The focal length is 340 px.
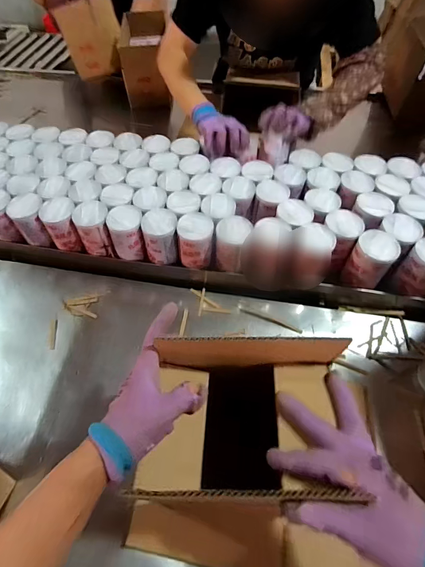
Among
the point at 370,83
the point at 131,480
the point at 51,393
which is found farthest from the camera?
the point at 370,83

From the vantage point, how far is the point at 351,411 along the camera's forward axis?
0.36 metres

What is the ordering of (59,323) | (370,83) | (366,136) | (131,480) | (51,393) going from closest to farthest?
(131,480) → (51,393) → (59,323) → (370,83) → (366,136)

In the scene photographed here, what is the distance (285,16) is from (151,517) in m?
0.98

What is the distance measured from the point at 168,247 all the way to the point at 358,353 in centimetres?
37.6

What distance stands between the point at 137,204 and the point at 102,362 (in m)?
0.29

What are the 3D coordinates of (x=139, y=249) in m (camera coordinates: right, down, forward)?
(-0.139, -0.067, 0.636)

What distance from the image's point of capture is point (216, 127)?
680 millimetres

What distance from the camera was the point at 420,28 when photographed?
889 mm

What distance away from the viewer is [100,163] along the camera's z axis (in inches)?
26.29

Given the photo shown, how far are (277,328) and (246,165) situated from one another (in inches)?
12.75

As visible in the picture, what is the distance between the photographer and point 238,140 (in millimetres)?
683

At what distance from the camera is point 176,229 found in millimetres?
584

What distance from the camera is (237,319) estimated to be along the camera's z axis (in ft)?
2.16

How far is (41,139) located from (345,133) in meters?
1.00

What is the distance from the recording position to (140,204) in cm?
61.2

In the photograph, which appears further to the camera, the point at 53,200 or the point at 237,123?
the point at 237,123

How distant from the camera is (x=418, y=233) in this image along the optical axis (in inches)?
23.51

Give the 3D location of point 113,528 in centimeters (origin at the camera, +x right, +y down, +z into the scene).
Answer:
(-13.1, 31.2, 48.1)

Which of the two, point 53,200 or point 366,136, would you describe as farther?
point 366,136

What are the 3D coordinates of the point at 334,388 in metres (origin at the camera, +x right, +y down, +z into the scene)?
(0.123, 0.104, 0.377)

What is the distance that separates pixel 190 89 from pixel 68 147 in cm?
30.9

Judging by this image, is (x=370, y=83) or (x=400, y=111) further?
(x=400, y=111)
